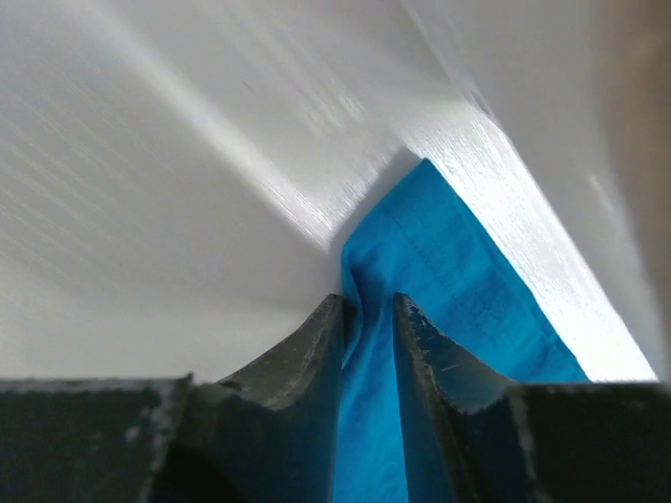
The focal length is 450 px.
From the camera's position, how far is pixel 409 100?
14.1 cm

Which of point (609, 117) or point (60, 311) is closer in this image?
point (60, 311)

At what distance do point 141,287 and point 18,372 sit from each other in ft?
0.141

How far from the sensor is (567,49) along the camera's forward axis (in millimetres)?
148

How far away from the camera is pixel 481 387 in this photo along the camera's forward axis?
0.072 meters

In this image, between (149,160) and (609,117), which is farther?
(609,117)

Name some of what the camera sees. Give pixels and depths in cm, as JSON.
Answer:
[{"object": "blue hem", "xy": [425, 262], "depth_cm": 15.8}]

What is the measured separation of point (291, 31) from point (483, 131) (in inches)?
2.75

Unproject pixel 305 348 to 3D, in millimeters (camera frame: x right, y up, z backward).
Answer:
(-6, -21, -98)

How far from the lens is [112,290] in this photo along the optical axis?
0.454 feet

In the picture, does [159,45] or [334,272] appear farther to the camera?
[334,272]

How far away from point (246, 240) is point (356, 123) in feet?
0.164

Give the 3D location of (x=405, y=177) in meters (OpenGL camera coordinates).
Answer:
(0.023, 0.024, -0.148)

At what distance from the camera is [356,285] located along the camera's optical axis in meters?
0.154

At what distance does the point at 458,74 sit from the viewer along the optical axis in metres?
0.142

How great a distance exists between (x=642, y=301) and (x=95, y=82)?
224 mm

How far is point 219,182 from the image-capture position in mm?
136

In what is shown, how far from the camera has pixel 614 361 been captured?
0.201 meters
